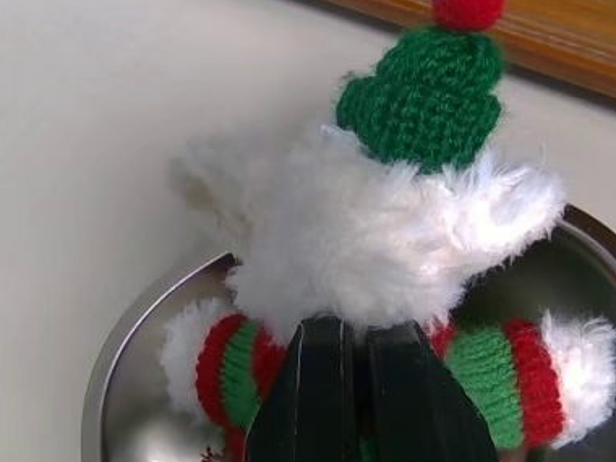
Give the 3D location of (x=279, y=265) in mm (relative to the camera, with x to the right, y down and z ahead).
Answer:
(-5, 7, 118)

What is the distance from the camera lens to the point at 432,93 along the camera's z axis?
0.110 m

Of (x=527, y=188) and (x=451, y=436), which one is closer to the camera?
(x=451, y=436)

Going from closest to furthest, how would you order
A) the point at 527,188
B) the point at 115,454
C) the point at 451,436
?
the point at 451,436
the point at 527,188
the point at 115,454

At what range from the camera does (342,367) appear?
0.089 meters

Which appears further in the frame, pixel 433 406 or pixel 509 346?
pixel 509 346

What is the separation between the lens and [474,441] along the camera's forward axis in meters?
0.074

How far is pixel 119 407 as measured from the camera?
16.6 cm

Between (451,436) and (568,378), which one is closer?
(451,436)

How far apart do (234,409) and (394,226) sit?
52 millimetres

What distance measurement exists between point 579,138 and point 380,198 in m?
0.129

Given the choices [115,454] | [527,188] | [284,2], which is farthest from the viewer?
[284,2]

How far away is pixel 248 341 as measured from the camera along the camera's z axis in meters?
0.126

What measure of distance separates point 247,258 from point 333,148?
0.029 metres

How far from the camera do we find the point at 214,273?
0.157m

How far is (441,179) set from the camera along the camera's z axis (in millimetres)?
110

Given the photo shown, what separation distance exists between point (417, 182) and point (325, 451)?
0.053m

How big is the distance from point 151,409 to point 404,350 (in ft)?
0.307

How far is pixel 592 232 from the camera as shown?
138 mm

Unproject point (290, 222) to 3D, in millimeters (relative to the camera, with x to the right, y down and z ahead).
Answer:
(-3, -1, 117)

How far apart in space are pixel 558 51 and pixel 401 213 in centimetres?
14.2

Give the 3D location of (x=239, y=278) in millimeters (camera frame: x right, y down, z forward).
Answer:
(-14, 10, 131)

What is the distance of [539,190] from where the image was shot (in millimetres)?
116
